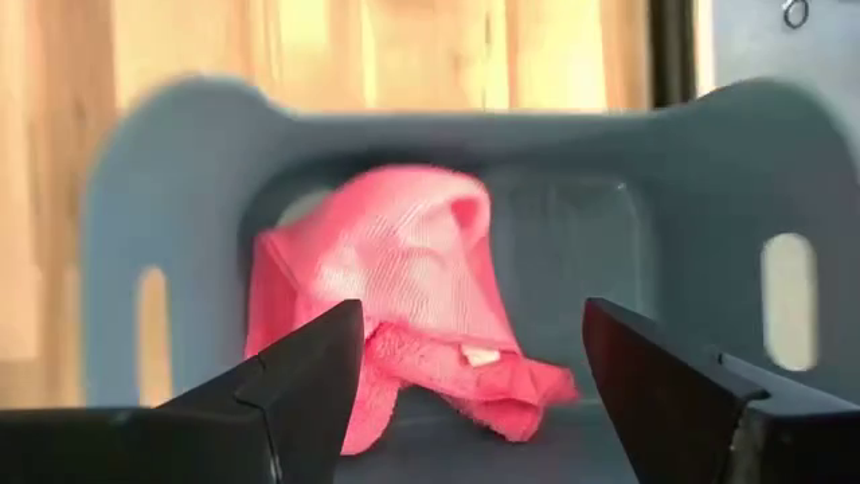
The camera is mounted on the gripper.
<question>how far is the hand from the pink towel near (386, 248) at the finger tips
1. 0.15 metres
2. 0.10 metres
3. 0.24 metres</question>
<answer>2</answer>
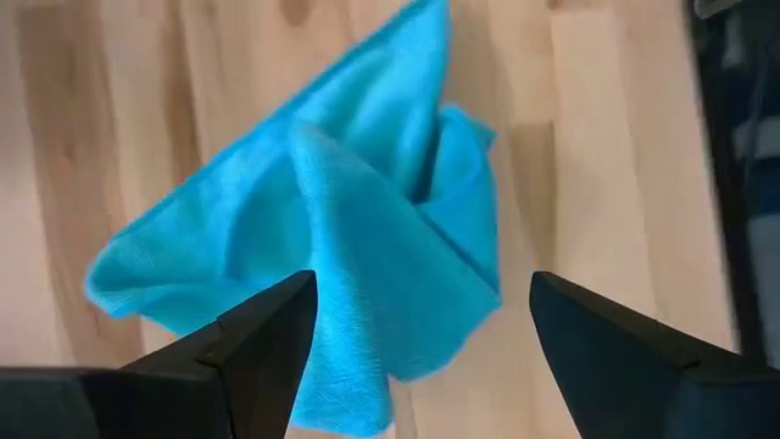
<question>how far is the hand from the light blue towel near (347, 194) at the finger tips
1. 0.08 metres
2. 0.17 metres</question>
<answer>1</answer>
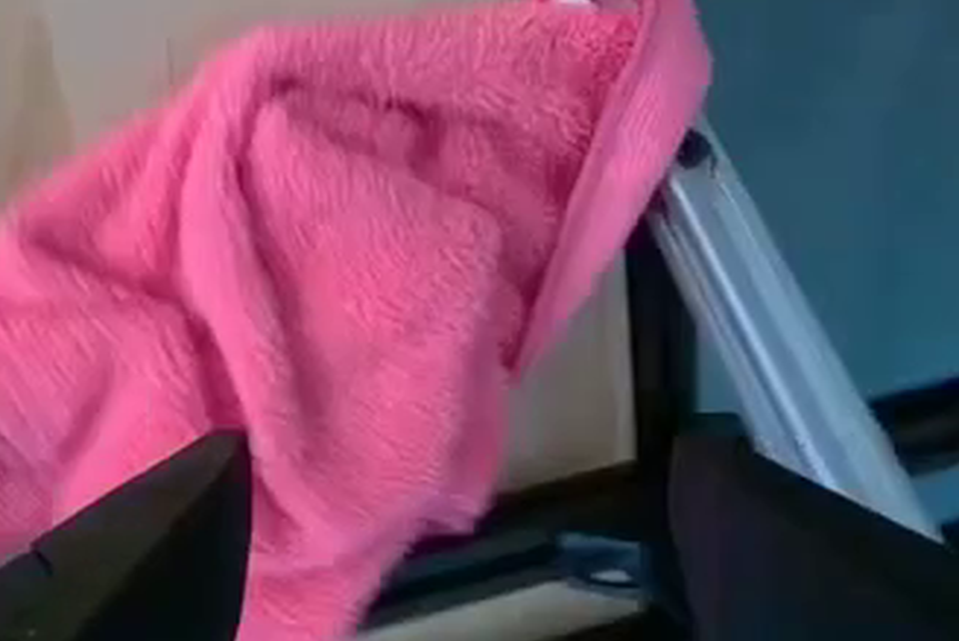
<question>how far is the hand from the pink towel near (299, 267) at the finger tips
1. 0.12 metres
2. 0.23 metres</question>
<answer>1</answer>
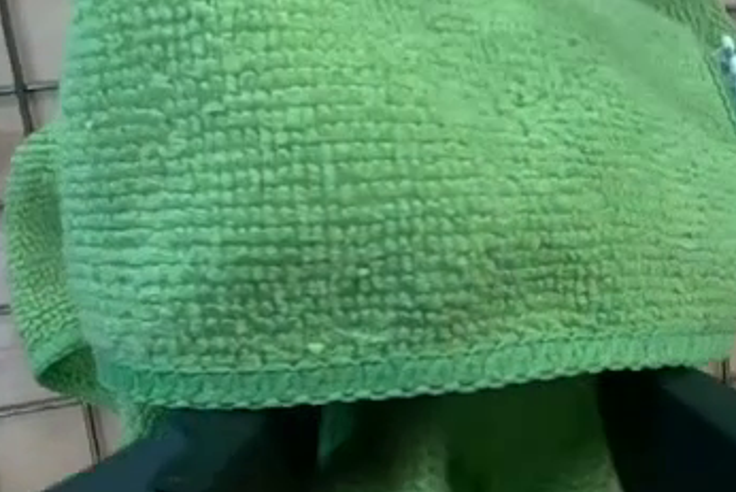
<question>how far is the hand from the towel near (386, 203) at the finger tips
1. 0.05 metres
2. 0.03 metres
3. 0.08 metres
4. 0.15 metres</question>
<answer>1</answer>
